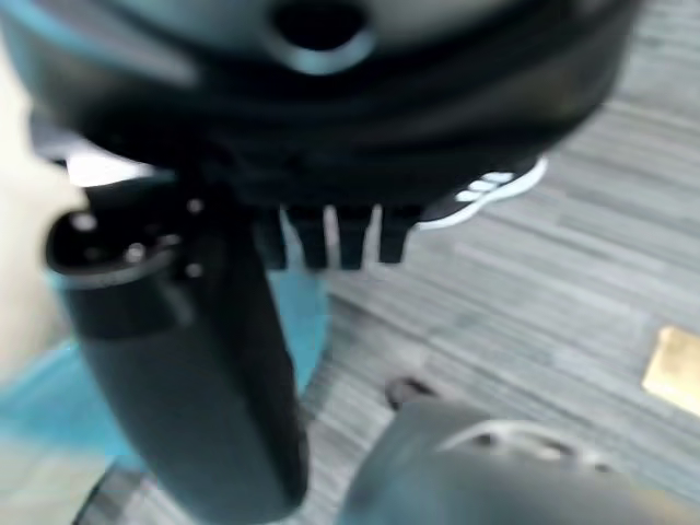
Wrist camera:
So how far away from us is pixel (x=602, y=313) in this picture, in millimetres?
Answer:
551 mm
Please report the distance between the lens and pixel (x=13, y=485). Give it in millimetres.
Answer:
416 mm
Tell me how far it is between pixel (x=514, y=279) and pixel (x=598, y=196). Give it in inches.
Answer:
8.9 in
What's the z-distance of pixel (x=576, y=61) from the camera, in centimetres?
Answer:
5.7 cm
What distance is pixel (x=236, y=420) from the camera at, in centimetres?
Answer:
8.6 cm
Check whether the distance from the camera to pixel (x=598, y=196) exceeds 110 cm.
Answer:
No
